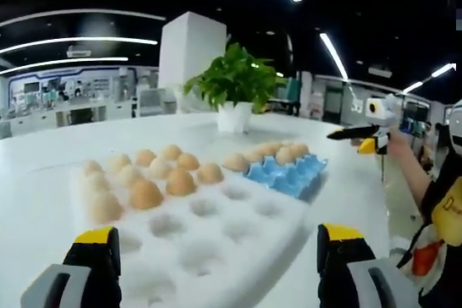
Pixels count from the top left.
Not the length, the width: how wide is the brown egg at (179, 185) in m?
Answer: 0.035
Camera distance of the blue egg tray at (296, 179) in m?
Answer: 0.283
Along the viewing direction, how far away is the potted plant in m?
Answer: 0.598
